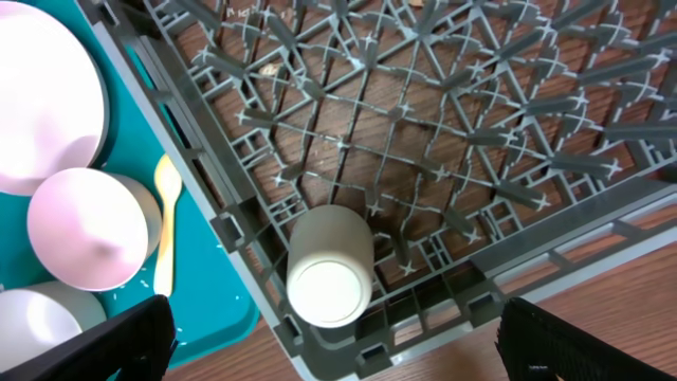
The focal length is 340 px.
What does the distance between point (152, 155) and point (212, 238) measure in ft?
0.344

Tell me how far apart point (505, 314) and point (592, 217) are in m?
0.245

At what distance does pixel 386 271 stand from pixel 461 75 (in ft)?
0.644

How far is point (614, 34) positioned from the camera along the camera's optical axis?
0.897 ft

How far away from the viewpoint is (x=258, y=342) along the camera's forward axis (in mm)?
379

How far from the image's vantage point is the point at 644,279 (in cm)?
33.3

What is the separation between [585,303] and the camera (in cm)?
34.1

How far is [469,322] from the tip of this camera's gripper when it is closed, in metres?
0.193

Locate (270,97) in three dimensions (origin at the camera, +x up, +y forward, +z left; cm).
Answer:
(8.7, 32.8, 6.2)

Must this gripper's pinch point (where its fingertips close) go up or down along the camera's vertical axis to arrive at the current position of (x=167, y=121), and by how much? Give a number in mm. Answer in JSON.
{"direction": "up", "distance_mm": 85}

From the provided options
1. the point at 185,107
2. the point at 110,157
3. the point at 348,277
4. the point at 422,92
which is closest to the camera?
the point at 348,277

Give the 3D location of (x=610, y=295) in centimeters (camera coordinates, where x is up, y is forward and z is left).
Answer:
(-10.7, 33.8, -27.5)

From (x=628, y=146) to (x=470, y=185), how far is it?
0.450ft

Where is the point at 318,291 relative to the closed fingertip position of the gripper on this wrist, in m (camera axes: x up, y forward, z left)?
(-0.033, 0.132, 0.011)

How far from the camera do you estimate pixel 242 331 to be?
36.0 cm

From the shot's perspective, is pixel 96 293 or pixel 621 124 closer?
pixel 621 124

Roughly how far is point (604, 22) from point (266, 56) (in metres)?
0.292

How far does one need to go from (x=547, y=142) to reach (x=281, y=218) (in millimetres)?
260

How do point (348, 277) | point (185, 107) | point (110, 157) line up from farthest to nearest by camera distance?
point (110, 157) → point (185, 107) → point (348, 277)

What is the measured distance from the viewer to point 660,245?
22.8cm

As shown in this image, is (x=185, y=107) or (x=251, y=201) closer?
(x=185, y=107)

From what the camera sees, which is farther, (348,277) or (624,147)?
(624,147)

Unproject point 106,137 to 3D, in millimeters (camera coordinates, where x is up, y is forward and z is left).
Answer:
(52, 342, 230)

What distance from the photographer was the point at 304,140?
311 millimetres

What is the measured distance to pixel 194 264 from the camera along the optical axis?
1.202 ft

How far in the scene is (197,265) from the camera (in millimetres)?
366

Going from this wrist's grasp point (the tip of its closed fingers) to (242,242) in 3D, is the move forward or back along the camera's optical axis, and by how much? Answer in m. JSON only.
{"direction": "forward", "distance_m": 0.175}
